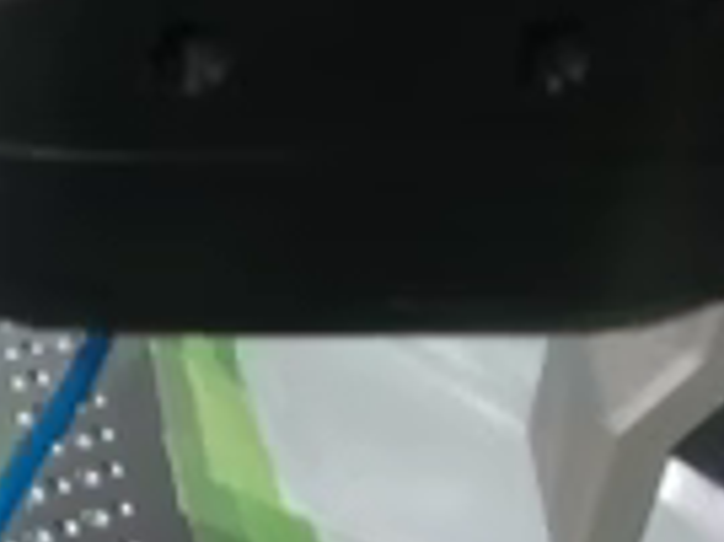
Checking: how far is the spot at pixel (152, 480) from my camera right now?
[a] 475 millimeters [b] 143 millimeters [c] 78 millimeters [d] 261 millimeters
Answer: [a]
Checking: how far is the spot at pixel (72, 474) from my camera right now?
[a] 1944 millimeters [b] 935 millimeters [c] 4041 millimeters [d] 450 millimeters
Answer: [d]
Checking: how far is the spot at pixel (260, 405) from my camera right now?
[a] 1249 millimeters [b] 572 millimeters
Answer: [b]
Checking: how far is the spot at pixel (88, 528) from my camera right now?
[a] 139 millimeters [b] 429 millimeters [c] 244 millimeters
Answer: [b]
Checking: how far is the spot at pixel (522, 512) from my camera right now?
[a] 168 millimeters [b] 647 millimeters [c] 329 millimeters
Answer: [b]
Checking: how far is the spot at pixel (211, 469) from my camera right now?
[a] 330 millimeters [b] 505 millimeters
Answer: [b]
